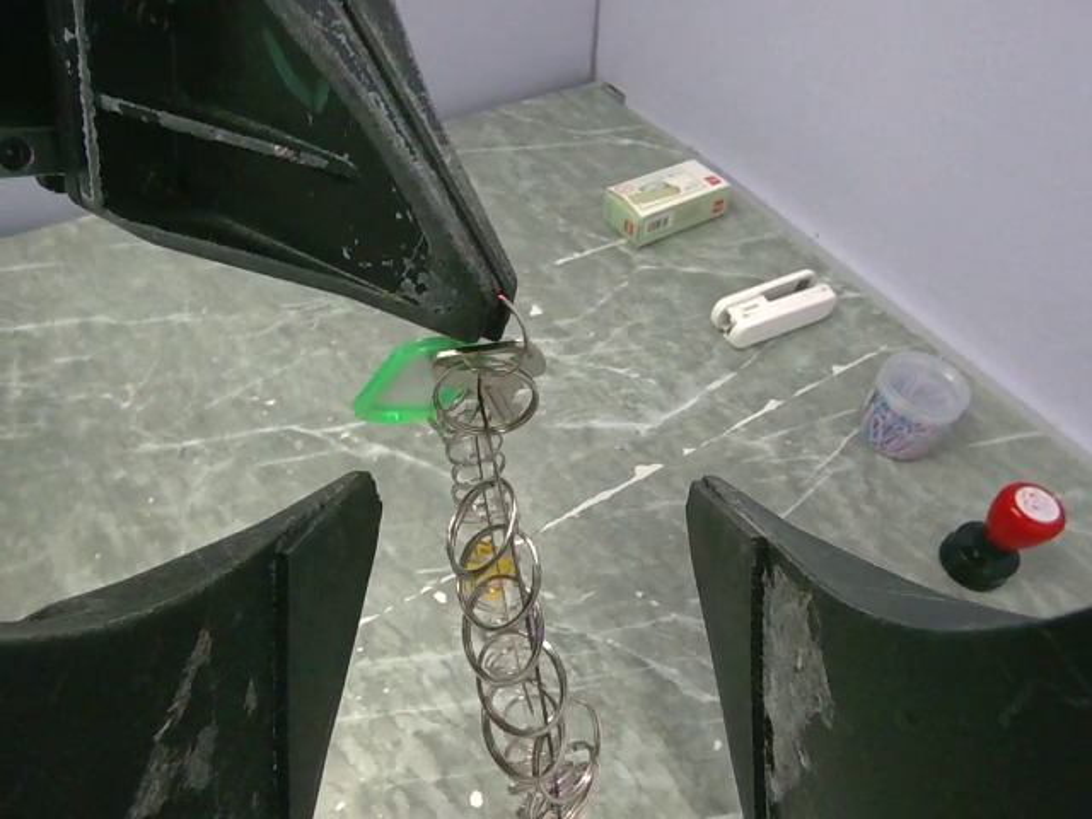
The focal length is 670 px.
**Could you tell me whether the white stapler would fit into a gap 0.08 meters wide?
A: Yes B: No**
A

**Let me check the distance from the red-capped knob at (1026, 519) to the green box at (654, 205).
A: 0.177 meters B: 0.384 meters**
B

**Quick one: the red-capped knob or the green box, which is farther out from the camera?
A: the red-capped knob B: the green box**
B

